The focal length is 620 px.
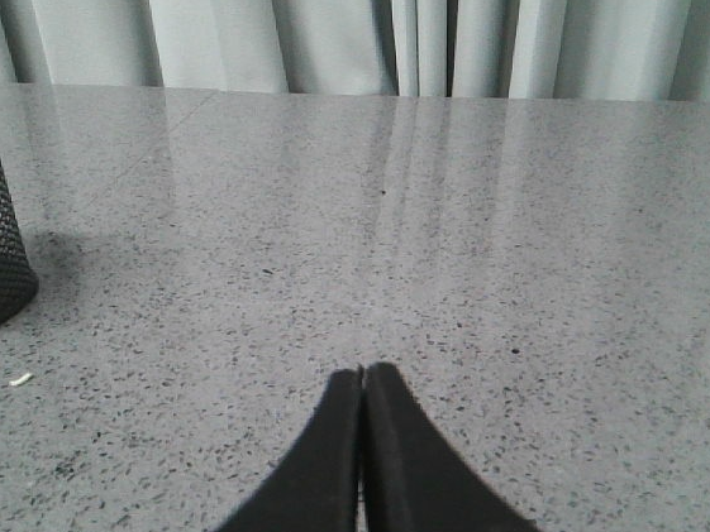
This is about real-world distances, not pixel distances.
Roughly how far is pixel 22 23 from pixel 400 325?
576 millimetres

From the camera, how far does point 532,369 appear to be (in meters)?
0.24

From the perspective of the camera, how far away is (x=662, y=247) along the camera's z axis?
1.101 feet

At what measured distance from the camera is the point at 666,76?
1.956 ft

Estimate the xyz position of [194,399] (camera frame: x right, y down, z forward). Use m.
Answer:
(-0.059, 0.049, 0.231)

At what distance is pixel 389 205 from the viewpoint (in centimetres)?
38.4

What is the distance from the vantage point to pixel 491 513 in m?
0.07

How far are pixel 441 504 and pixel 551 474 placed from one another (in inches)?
5.74

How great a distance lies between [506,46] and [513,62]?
2.2 centimetres

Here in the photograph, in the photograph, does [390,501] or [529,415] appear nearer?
[390,501]

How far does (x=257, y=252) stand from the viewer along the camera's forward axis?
1.080 ft

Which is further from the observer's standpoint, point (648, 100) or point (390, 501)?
point (648, 100)

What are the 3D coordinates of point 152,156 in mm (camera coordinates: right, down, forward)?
(-148, -81, 457)

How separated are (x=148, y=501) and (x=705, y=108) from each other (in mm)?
591

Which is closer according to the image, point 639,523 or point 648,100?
point 639,523

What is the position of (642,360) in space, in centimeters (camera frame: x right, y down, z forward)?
(11.6, 3.8, 25.1)

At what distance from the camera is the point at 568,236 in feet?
1.14

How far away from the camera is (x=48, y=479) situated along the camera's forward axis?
0.657 ft

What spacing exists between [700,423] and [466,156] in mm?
282

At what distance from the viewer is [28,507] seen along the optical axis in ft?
0.63

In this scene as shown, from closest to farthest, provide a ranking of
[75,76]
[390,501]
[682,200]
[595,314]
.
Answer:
[390,501] → [595,314] → [682,200] → [75,76]

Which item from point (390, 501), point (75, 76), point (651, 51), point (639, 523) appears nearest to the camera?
point (390, 501)

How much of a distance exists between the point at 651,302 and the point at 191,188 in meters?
0.28
